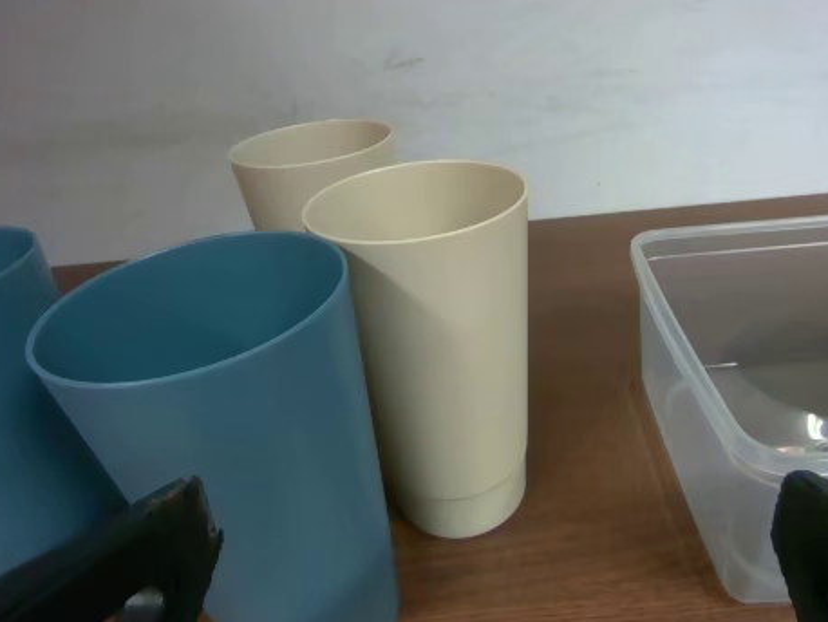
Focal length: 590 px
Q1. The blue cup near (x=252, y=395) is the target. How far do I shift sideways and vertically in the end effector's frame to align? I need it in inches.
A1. 2.8 inches to the left / 1.0 inches down

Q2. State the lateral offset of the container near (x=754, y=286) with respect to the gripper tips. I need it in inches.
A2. 6.2 inches to the right

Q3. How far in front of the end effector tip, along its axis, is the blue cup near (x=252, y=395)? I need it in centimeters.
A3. About 6.6 centimeters

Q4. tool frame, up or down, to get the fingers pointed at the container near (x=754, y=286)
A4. Down

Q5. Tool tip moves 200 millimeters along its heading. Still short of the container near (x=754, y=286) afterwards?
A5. Yes

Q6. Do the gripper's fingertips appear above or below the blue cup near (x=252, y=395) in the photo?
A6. Below

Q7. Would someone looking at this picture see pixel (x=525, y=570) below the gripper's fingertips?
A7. Yes

